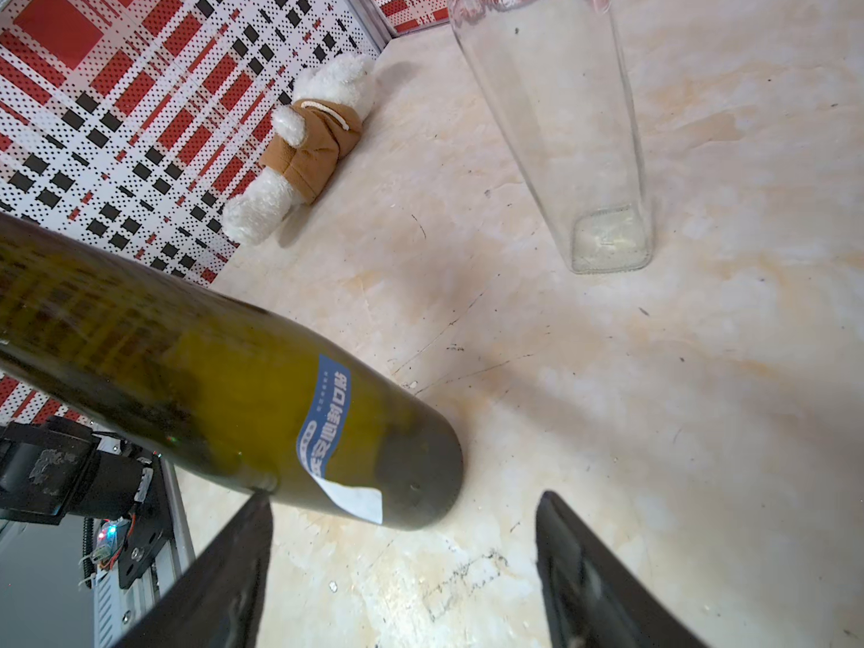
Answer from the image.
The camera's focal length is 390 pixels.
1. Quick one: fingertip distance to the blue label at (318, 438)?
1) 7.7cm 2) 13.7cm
1)
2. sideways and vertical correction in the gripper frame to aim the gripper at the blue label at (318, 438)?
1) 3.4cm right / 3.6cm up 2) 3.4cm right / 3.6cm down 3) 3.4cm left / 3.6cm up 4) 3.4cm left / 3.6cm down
4)
